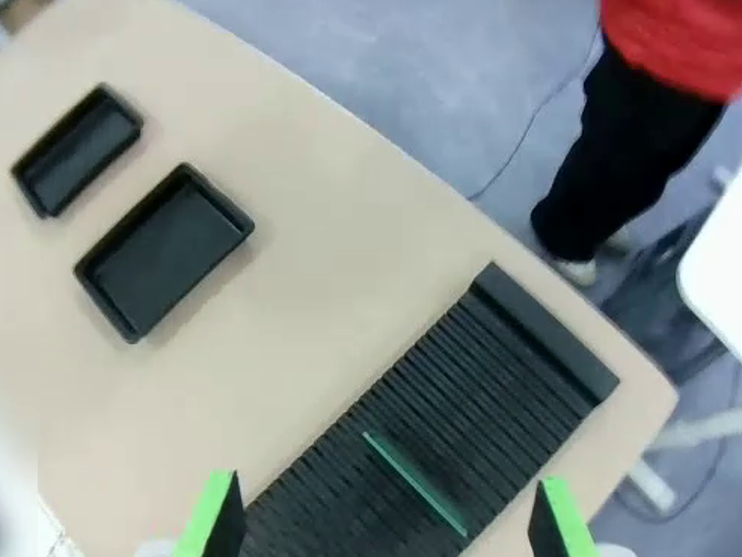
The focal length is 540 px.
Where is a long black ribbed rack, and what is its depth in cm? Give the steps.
Pixel: (493, 390)
Opposite edges: (338, 421), (465, 547)
Span in pixels = sqrt((465 - 338)^2 + (547 - 421)^2) = 179 px
True span ≈ 17.5 cm
Depth = focal length * true span / span in pixels = 540 * 17.5 / 179 = 52.8 cm
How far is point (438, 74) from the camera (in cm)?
169.0
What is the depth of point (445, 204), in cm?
60.5
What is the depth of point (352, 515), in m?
0.499
